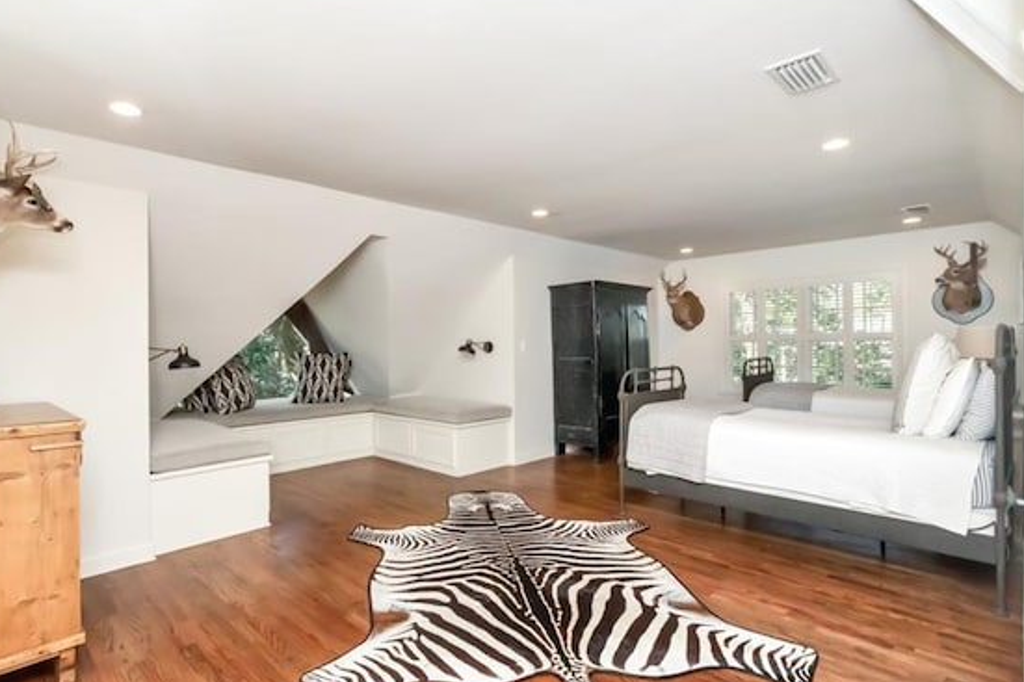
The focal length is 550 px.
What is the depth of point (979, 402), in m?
2.709
